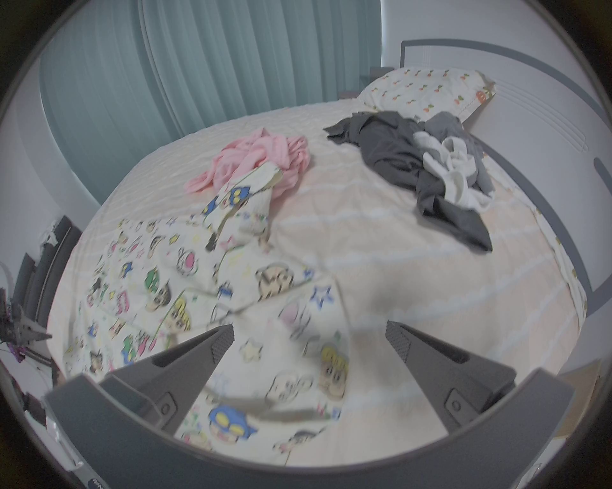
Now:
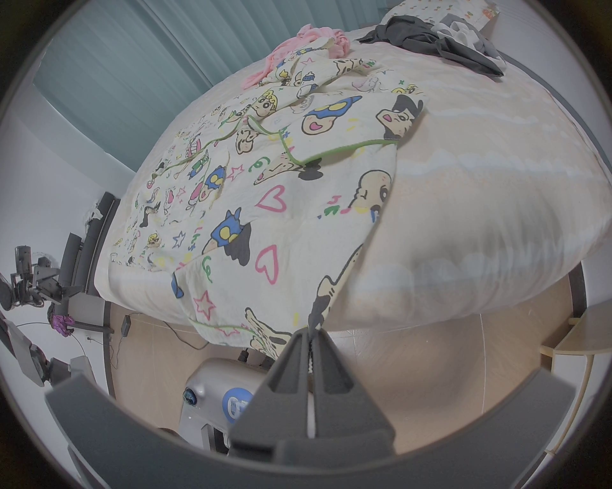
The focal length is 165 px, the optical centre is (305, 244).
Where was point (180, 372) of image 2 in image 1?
out of view
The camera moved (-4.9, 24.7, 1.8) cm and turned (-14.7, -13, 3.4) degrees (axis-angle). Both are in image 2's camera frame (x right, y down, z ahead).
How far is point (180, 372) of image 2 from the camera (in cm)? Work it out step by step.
Match in image 1: out of view, so can't triangulate
Estimated depth ≈ 56.9 cm
